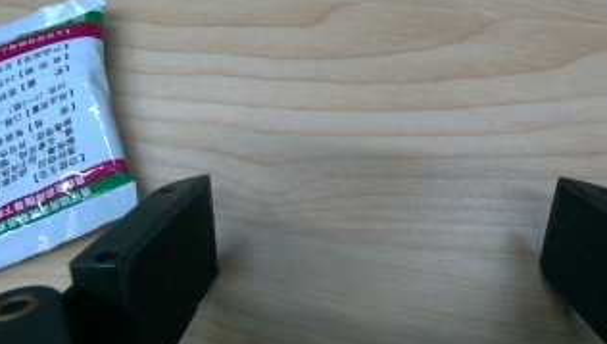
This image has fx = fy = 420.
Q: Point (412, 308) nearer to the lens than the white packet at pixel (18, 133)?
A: Yes
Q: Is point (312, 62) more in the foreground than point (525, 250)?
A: No
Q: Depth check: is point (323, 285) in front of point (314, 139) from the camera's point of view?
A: Yes
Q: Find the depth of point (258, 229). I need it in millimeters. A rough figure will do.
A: About 107 mm
